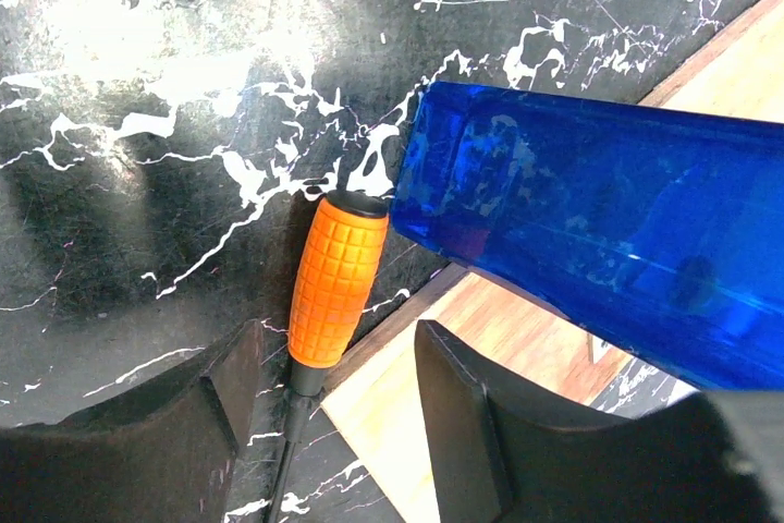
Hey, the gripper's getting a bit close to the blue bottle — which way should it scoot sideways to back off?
left

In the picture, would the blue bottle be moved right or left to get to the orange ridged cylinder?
left

